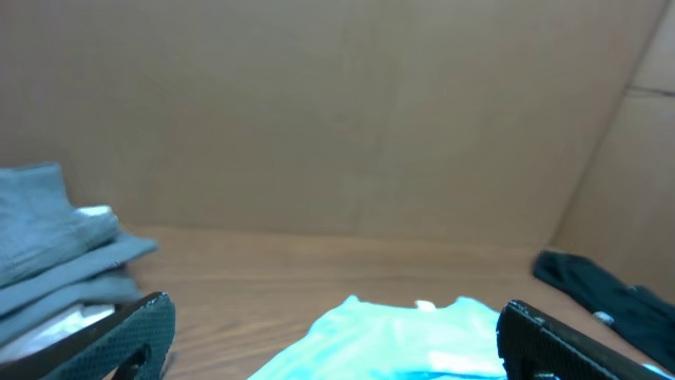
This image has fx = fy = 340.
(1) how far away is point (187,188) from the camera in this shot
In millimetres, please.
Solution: 578 millimetres
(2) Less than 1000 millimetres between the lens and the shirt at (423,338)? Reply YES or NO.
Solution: YES
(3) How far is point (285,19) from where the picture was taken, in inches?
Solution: 20.6 inches
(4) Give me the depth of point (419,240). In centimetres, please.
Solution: 80.4 centimetres
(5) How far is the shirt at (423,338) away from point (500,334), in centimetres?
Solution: 41.5 centimetres
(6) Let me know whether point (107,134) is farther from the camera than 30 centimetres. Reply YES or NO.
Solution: YES
